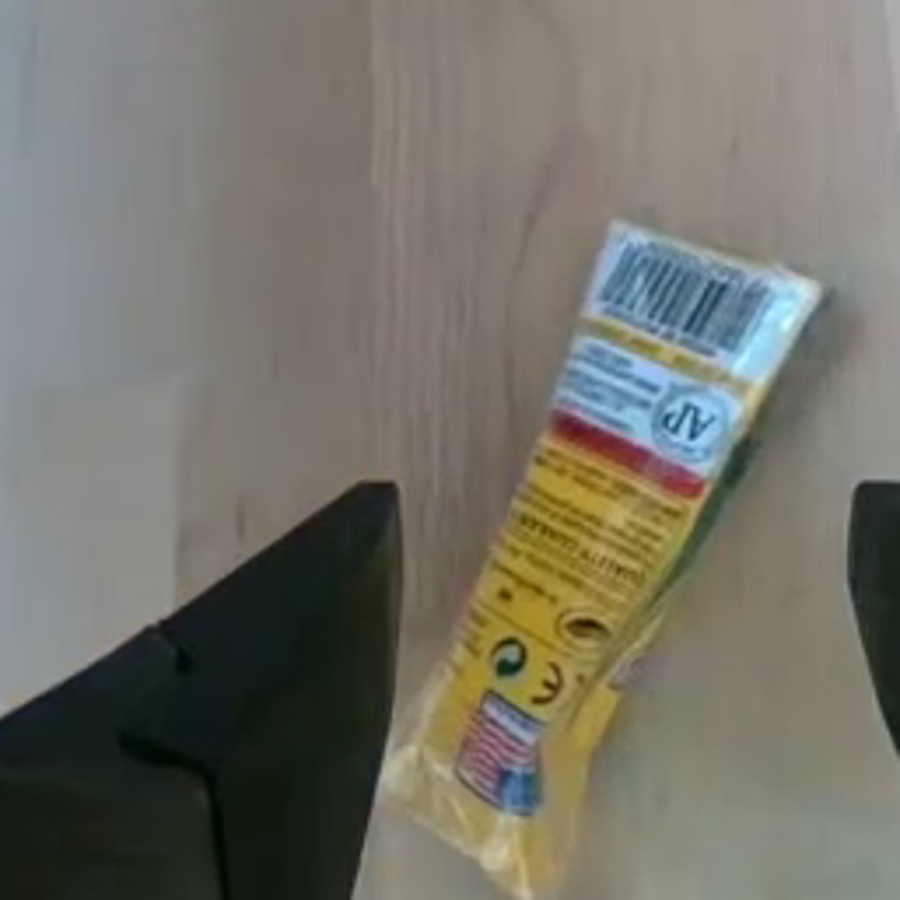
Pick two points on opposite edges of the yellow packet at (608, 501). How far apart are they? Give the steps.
Physical size ≈ 9.4 cm
Edges: (454, 844), (720, 253)
Apparent size = √((720 − 454)² + (844 − 253)²) = 648 px
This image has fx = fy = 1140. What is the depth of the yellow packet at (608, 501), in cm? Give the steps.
Depth = focal length × physical size ÷ apparent size = 1140 × 9.4 ÷ 648 = 16.5 cm
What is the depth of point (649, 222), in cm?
18.2
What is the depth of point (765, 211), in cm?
17.4
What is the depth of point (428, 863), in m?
0.183
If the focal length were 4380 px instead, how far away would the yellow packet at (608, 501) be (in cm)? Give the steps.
Depth = focal length × physical size ÷ apparent size = 4380 × 9.4 ÷ 648 = 63.5 cm
